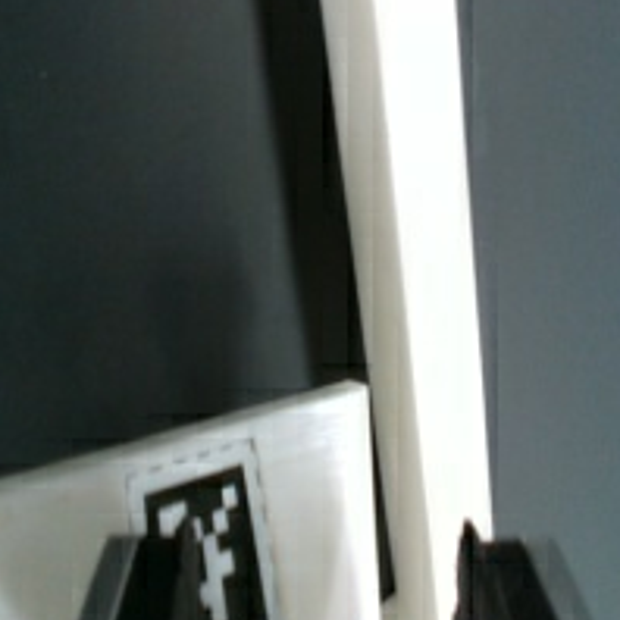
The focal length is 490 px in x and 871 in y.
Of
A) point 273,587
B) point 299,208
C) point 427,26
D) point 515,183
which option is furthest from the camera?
point 515,183

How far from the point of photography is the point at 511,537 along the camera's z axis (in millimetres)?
195

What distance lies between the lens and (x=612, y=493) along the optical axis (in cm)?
21.3

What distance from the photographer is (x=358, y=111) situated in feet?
0.418

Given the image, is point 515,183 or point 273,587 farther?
point 515,183

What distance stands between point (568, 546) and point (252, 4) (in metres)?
0.177

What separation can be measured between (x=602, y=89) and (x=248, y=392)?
0.137 metres

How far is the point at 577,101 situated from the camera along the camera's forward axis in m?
0.172

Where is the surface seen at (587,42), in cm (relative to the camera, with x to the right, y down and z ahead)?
(9.4, -5.1, 17.0)

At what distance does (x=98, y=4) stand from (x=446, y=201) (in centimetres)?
8.8

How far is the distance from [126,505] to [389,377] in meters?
0.077

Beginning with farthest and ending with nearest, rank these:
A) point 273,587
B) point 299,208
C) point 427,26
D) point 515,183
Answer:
point 515,183 > point 299,208 > point 427,26 > point 273,587

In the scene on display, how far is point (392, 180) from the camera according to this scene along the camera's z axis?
0.118m

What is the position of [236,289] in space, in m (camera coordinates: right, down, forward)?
(-0.021, -0.003, 0.139)

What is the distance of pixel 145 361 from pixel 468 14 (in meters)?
0.111

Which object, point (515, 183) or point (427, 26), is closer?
point (427, 26)

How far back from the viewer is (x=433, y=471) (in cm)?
13.5

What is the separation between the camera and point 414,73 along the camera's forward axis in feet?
0.378

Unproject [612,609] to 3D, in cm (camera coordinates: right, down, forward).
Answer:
(13.7, 7.6, 22.7)

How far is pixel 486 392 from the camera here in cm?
17.9

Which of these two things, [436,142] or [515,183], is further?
[515,183]

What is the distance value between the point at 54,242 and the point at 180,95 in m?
0.037

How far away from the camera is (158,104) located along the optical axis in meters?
0.124
